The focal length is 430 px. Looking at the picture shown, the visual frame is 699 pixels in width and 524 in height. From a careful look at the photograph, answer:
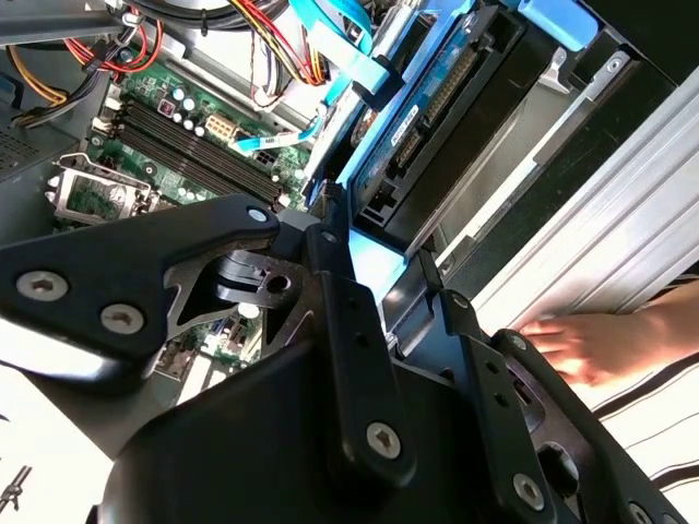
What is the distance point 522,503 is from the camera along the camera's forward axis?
66 millimetres

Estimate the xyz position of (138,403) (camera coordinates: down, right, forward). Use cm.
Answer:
(2.2, -3.2, 6.5)

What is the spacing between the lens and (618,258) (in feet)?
1.343

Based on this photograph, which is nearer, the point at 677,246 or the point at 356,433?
the point at 356,433

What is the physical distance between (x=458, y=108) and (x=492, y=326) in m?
0.368

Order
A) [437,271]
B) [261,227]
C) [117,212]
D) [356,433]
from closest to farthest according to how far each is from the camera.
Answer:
1. [356,433]
2. [261,227]
3. [437,271]
4. [117,212]

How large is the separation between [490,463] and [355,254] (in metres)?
0.088

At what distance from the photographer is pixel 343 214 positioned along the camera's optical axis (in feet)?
0.461

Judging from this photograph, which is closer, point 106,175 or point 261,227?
point 261,227

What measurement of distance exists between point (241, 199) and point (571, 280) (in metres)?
0.401

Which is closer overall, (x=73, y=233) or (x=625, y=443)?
(x=73, y=233)

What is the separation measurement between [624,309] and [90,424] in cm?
49.6

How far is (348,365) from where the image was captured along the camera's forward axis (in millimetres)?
74

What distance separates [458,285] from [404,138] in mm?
104

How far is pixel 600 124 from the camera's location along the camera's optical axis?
17.5cm

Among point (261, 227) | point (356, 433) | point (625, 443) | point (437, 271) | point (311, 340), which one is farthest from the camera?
point (625, 443)

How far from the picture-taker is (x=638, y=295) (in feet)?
1.411

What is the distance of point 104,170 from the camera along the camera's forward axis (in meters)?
0.341

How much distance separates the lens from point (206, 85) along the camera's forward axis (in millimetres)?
325

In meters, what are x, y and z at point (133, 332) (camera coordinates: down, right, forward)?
(0.011, -0.033, 0.065)

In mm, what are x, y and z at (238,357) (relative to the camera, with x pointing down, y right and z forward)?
(103, -115, 455)

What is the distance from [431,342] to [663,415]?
0.570 m

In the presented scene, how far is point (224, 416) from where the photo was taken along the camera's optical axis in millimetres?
62
